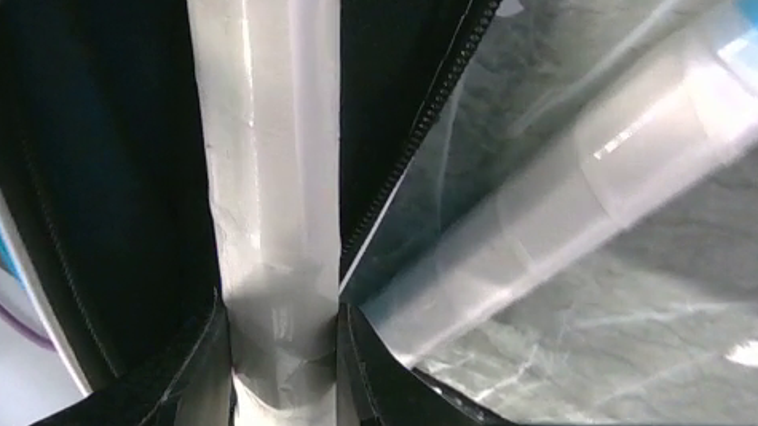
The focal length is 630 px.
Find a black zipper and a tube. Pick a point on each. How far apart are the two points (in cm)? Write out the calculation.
Black zipper: pixel (466, 39), depth ≈ 14.4 cm
Tube: pixel (722, 83), depth ≈ 10.8 cm
Difference in the image plane ≈ 4.0 cm
Depth difference = 14.4 - 10.8 = 3.6 cm
Distance = √(difference in the image plane² + depth difference²) = √(4.0² + 3.6²) = 5.4 cm
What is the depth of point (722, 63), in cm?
10.7
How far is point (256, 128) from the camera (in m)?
0.107
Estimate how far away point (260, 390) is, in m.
0.141
